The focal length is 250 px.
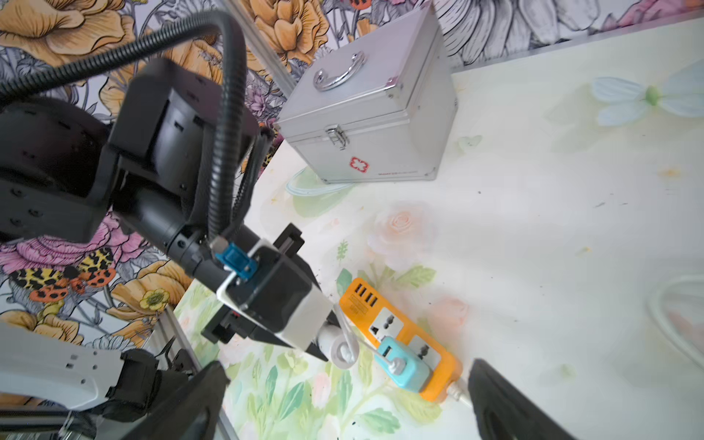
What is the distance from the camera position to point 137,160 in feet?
0.577

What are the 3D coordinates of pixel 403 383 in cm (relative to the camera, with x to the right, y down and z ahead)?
(5.4, 13.2, 22.7)

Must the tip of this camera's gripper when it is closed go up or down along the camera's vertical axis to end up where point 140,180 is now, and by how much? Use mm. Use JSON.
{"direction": "up", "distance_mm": 87}

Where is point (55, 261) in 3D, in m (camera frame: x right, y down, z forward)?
(-0.620, 0.063, 0.525)

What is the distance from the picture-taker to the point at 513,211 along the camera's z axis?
0.310m

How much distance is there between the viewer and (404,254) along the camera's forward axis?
0.364m

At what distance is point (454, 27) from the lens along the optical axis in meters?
0.476

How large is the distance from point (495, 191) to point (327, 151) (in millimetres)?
280

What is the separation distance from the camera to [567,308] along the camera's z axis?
24.0 centimetres

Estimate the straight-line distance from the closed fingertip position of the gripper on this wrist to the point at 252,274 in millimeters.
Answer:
69

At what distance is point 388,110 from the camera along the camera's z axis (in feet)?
1.063

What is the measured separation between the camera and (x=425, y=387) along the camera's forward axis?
0.782 ft

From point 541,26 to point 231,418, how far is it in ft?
2.592

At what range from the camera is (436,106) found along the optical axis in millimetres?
380

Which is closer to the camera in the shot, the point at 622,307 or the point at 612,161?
the point at 622,307

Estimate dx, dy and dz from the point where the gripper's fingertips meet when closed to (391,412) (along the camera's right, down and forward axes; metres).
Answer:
(0.051, 0.141, 0.182)

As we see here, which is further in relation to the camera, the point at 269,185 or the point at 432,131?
the point at 269,185

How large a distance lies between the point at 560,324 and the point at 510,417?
0.234 metres

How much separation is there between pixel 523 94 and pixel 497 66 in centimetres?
9.6

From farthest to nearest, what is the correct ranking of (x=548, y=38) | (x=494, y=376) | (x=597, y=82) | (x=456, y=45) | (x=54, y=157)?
(x=456, y=45) > (x=548, y=38) > (x=597, y=82) > (x=54, y=157) > (x=494, y=376)

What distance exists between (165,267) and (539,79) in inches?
35.34

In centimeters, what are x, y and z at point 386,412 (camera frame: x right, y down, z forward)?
(4.6, 19.4, 28.0)

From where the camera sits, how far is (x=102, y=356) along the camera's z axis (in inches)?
13.85

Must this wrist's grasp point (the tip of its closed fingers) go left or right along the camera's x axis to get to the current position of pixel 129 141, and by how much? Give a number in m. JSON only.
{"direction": "left", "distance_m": 0.149}

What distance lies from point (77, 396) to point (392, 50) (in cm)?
60.0

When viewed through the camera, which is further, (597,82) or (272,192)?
(272,192)

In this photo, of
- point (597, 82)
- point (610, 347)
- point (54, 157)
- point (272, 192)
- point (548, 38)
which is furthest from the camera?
point (272, 192)
